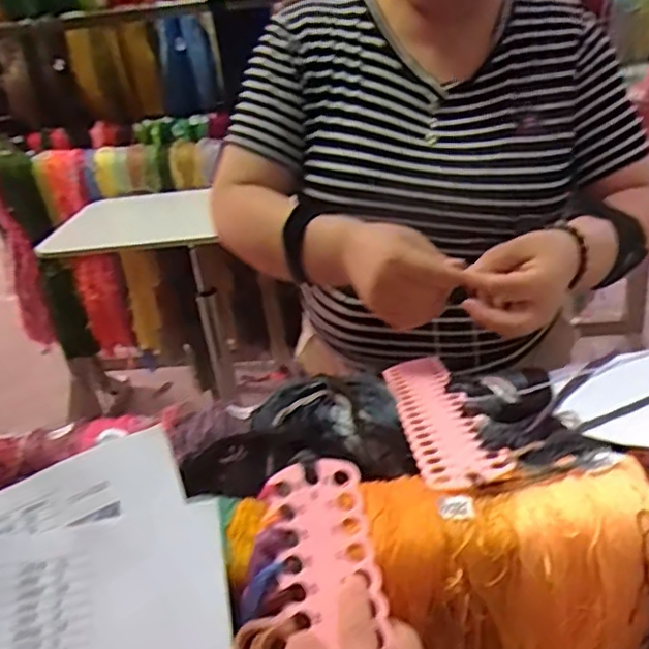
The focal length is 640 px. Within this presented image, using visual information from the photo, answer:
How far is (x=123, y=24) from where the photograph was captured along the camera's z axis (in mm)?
1580

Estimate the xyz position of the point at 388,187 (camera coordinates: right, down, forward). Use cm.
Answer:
(7.4, -16.0, 75.3)

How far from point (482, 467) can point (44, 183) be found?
148.6 cm

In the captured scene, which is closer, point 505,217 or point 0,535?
point 0,535

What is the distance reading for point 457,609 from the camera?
380 mm

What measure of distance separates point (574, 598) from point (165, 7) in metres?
1.352

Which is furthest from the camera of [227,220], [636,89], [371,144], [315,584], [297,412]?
[636,89]

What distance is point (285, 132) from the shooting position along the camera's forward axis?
82.0 centimetres

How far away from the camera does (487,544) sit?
1.227 feet

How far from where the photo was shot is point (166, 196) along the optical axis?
5.390ft

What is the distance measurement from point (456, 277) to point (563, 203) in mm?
250

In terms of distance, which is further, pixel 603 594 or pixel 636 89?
pixel 636 89

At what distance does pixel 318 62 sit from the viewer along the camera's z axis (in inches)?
29.84

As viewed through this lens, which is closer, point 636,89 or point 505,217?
point 505,217

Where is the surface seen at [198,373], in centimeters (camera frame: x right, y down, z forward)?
(-40.8, 15.9, 209.3)

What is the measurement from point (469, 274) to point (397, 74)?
0.955ft

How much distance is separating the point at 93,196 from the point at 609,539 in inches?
62.13

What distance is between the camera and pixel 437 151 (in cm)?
73.8

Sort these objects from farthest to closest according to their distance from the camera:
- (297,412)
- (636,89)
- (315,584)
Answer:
(636,89) → (297,412) → (315,584)

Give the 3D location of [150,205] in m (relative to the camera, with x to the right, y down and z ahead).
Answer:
(-0.435, -0.298, 1.608)

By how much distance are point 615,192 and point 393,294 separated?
32.4 cm

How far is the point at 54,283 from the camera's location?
1.753 metres

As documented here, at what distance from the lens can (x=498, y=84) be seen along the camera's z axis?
72.3 centimetres
